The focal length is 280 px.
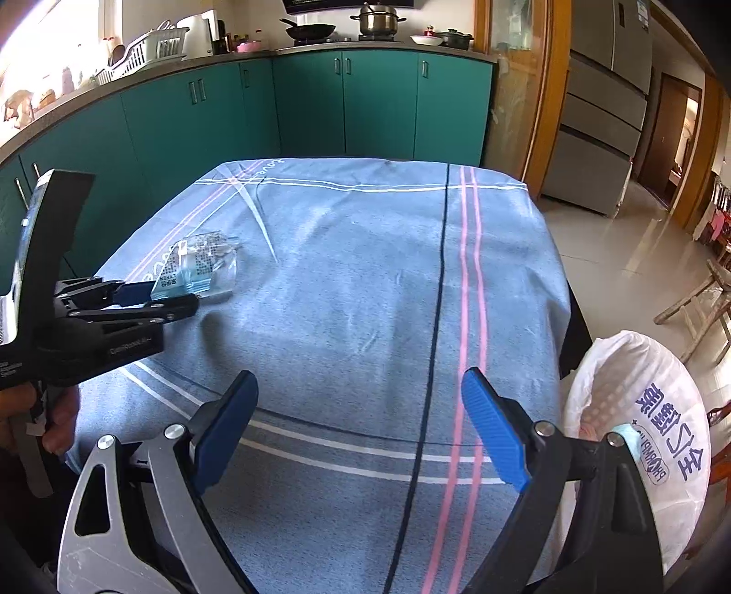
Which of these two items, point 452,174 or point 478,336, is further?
point 452,174

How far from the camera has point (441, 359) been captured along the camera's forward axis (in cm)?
18.1

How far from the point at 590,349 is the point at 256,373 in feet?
0.936

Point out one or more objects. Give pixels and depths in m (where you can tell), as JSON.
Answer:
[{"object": "fridge", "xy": [603, 114]}, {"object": "cloth", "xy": [366, 274], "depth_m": 0.237}, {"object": "wrapper", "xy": [201, 265], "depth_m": 0.208}, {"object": "white printed plastic bag", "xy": [640, 402]}]

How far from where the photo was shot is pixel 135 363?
17.2cm

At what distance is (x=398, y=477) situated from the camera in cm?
13.0

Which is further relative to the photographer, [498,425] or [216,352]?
[216,352]

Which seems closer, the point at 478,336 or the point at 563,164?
the point at 478,336

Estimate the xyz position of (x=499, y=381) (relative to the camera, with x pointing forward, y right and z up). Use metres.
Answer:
(0.165, 0.091, -0.056)

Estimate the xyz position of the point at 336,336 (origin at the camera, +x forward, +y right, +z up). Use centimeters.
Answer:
(19.4, -1.7, -2.8)

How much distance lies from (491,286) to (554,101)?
123.7 centimetres

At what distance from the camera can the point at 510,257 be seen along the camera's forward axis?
24.5 cm

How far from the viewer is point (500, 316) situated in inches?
7.86

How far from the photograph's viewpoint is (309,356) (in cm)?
18.4

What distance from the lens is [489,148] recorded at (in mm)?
1372

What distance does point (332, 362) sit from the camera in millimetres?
181

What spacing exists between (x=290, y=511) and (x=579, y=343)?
3.280 ft

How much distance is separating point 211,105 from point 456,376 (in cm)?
129.3
